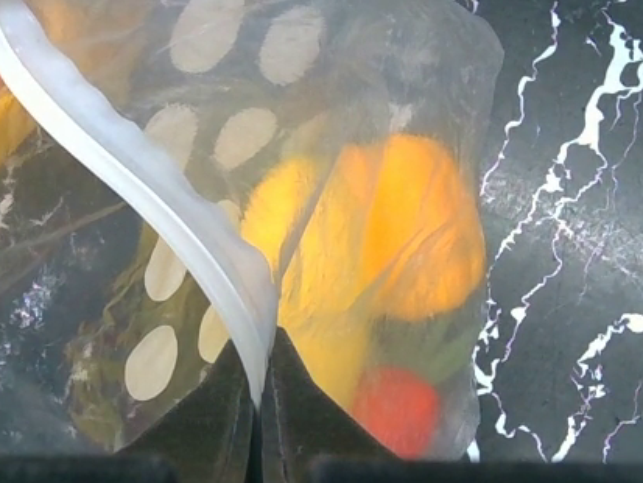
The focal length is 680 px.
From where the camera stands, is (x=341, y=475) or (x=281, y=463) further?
(x=281, y=463)

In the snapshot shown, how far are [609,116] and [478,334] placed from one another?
0.13 meters

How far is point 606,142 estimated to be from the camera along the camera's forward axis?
0.35 m

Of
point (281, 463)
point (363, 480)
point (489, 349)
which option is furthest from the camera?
point (489, 349)

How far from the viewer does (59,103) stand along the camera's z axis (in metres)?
0.11

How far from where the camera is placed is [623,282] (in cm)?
34.8

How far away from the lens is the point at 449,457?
0.34 m

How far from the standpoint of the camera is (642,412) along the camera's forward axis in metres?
0.34

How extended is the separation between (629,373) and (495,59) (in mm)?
173

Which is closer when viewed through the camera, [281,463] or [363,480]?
[363,480]

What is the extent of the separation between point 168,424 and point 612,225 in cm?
31.0

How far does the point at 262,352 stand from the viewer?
0.11m

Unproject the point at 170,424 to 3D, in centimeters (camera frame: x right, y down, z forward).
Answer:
(-2.1, 2.5, 9.0)

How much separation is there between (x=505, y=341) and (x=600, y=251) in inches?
2.57

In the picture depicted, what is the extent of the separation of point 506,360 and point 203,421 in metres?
0.29

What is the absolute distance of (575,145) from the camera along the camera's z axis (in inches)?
13.99

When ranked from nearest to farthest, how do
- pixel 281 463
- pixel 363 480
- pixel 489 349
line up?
pixel 363 480, pixel 281 463, pixel 489 349

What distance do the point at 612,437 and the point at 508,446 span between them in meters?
0.05

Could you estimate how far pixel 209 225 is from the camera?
0.358ft

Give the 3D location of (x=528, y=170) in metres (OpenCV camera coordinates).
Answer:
(0.106, -0.036, 0.359)

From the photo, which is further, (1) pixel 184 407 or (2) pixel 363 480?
(1) pixel 184 407

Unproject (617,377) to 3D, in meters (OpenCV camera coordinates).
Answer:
(0.147, 0.068, 0.347)

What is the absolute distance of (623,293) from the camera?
0.35 meters
